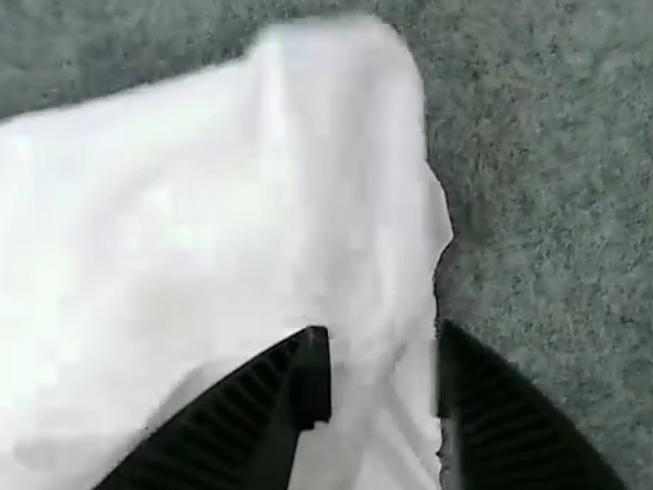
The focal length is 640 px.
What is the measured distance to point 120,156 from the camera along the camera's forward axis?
0.538ft

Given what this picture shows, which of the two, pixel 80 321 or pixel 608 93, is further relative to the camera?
pixel 608 93

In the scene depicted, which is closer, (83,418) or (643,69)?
(83,418)

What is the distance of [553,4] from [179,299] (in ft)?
0.504

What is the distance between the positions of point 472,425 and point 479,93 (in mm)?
134

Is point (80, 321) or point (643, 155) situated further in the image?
point (643, 155)

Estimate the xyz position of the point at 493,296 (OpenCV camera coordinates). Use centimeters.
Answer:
(5.3, 1.6, 20.2)

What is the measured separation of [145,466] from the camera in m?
0.091

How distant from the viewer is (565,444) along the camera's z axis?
0.091 meters

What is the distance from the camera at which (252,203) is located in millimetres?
162

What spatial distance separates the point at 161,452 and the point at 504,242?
139 millimetres

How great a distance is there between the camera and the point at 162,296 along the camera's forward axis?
0.161m

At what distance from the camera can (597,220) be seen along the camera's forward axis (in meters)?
0.211

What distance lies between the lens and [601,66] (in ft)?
0.702

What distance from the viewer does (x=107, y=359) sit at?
15.8 cm

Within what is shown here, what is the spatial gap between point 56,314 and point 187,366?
0.034 metres

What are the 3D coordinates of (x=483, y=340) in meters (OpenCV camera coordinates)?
(0.050, 0.030, 0.201)

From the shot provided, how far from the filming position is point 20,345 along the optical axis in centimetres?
15.8

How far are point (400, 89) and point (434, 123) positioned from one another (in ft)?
0.111

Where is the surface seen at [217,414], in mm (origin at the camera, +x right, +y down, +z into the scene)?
(-17, 27, 103)
